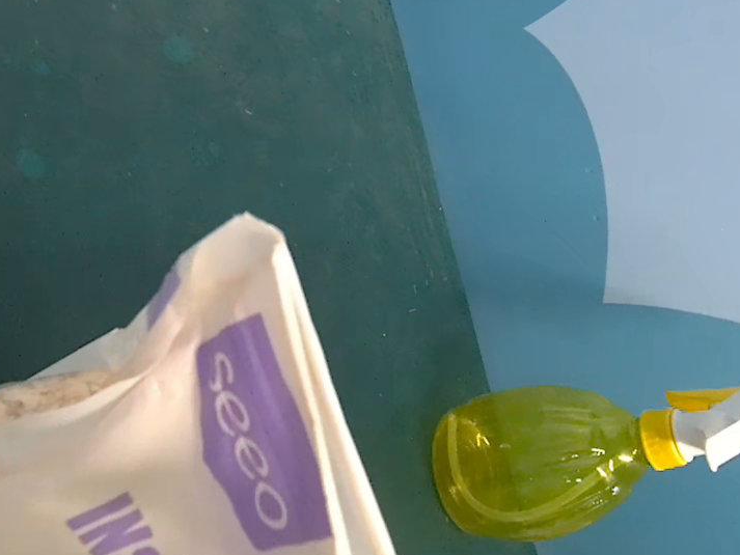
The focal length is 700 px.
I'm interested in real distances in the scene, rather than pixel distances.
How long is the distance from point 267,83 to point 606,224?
27.4 centimetres

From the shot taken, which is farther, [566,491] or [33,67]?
[566,491]

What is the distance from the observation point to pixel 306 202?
410 millimetres

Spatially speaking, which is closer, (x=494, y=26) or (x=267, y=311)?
(x=267, y=311)

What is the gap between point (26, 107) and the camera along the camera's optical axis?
28.3cm

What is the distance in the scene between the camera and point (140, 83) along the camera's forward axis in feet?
1.09

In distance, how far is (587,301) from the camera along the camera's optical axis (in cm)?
54.4

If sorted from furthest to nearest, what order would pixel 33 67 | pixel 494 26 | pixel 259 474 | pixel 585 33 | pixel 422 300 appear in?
pixel 494 26 → pixel 585 33 → pixel 422 300 → pixel 33 67 → pixel 259 474

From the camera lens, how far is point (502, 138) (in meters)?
0.56

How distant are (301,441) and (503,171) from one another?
19.27 inches

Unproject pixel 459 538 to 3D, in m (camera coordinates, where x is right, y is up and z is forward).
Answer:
(0.055, -0.157, 0.455)

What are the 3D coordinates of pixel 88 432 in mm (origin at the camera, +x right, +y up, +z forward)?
(-48, -25, 115)

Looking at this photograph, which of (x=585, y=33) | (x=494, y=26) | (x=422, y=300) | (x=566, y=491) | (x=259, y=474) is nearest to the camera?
(x=259, y=474)

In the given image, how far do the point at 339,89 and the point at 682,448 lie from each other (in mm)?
285

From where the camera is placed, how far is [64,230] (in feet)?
0.93

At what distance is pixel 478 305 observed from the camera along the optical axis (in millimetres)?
588

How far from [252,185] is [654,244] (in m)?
0.30

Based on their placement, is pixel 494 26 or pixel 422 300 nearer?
pixel 422 300

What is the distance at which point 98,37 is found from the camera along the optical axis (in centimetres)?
31.9

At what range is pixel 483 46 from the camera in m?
0.56

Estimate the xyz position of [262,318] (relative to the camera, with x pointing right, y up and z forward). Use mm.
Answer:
(-17, -6, 105)

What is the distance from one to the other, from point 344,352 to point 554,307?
0.22 meters

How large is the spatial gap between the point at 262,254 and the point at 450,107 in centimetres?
49.8
